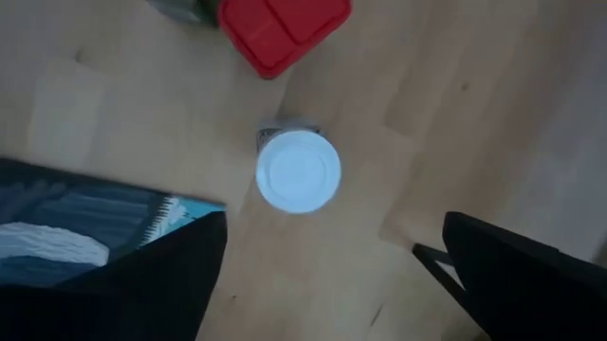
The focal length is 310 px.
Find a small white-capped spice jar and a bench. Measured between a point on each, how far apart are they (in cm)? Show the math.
Small white-capped spice jar: pixel (298, 170), depth ~ 15.8 cm
Bench: pixel (455, 104), depth ~ 27.2 cm
Gap in the image plane ~ 14.9 cm
Depth gap = 27.2 - 15.8 = 11.4 cm
Straight-line distance = sqrt(gap in the image plane**2 + depth gap**2) = sqrt(14.9**2 + 11.4**2) = 18.8 cm
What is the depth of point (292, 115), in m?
0.256
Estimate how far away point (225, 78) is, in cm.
24.1
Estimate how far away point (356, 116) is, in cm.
26.3
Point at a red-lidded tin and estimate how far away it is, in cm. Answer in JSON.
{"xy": [283, 34], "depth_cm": 16.3}
